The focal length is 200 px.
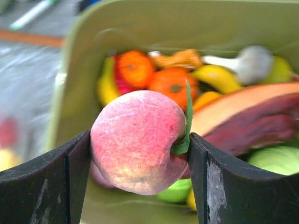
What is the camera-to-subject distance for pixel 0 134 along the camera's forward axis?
401 mm

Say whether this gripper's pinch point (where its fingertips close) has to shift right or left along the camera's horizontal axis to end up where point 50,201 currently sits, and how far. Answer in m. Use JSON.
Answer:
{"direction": "left", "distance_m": 0.032}

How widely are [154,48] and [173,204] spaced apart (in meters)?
0.25

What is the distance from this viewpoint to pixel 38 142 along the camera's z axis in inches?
15.47

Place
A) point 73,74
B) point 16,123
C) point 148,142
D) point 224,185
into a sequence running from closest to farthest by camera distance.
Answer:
point 224,185 < point 148,142 < point 73,74 < point 16,123

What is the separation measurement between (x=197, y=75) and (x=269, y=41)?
11.7 cm

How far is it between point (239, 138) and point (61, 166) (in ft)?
0.79

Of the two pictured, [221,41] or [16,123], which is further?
[16,123]

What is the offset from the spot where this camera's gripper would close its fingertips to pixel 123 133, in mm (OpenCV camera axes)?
(-8, -6, -35)

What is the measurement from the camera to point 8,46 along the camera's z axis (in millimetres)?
439

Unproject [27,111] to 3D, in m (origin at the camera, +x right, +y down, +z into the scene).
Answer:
(-0.247, -0.001, 0.407)

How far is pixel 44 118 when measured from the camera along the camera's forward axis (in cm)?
40.2

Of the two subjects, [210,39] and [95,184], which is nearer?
[95,184]

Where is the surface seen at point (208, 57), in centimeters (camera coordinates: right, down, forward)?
(10.1, -9.5, 34.8)

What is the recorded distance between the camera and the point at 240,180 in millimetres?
59

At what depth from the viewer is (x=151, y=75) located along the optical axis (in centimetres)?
33.6

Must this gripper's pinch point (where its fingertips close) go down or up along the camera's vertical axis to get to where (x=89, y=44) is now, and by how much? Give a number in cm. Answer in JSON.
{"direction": "up", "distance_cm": 11.0}

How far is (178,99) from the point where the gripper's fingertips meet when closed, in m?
0.18

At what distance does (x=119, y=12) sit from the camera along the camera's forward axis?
0.868 feet

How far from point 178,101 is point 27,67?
33.4 cm

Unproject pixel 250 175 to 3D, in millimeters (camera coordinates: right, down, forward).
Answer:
(33, 21, 67)

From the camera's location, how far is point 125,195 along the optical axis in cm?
29.8

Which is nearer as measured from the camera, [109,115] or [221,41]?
[109,115]

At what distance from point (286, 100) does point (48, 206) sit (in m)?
0.31

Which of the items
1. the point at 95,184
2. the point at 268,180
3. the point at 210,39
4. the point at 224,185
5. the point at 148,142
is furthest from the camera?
the point at 210,39

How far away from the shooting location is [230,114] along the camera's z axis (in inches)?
10.40

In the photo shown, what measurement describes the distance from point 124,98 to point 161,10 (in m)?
0.18
